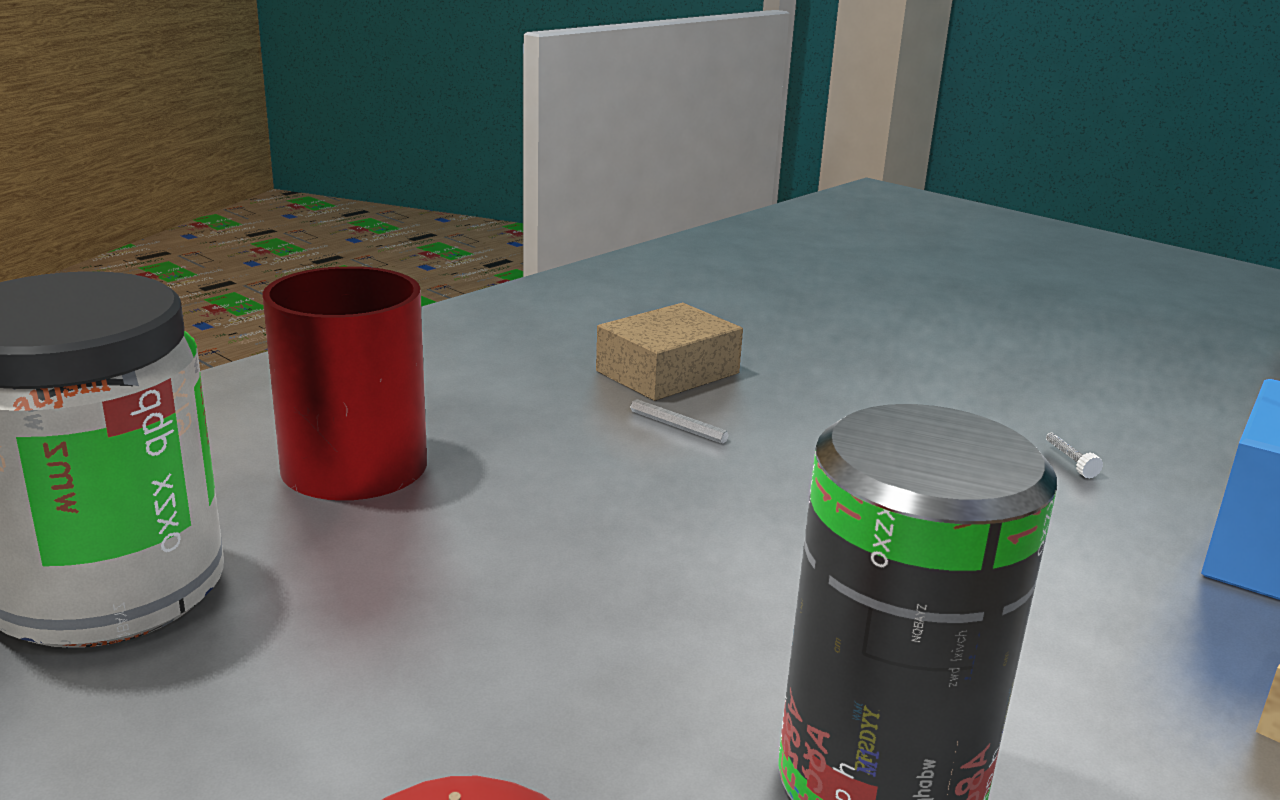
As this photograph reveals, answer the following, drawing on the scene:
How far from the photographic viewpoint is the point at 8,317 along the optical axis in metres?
0.389

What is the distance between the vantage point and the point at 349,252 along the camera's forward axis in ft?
12.561

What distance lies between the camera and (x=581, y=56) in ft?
6.678

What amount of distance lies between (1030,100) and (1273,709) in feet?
11.251

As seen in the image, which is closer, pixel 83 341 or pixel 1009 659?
pixel 1009 659

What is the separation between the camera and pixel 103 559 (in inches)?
15.73

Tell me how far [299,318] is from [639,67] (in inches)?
70.03

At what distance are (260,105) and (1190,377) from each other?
4202 mm

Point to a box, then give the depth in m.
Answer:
(668,350), 0.625 m

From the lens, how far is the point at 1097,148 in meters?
3.512

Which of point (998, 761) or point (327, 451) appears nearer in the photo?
point (998, 761)

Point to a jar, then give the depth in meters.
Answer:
[101,461], 0.386 meters

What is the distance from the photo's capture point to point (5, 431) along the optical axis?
37.4cm

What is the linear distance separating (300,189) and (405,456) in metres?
4.216

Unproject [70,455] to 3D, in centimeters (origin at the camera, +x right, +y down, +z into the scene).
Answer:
(-18.9, 1.8, 38.1)

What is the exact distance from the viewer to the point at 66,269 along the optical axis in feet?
11.665

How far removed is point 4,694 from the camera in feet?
1.288

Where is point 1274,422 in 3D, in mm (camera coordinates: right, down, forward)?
(265, 9, 481)

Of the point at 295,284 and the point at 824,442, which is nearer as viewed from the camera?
the point at 824,442
